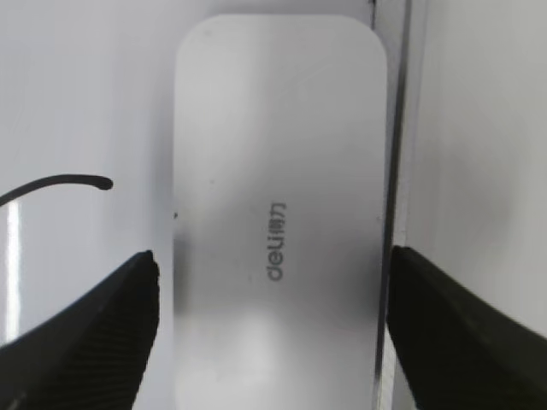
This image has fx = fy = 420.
Operator: Compared with the eraser at x=278, y=171, is pixel x=76, y=43 farther from the camera?
Robot: Yes
Operator: For this image, is the camera closer to pixel x=215, y=61 or not, when compared with pixel x=497, y=321?
Robot: No
Operator: Pixel x=32, y=231 — depth? Report lengths in mm.
Robot: 166
Operator: From where this photo was taken, how far away is pixel x=400, y=115? Report lengths in mm.
Robot: 161
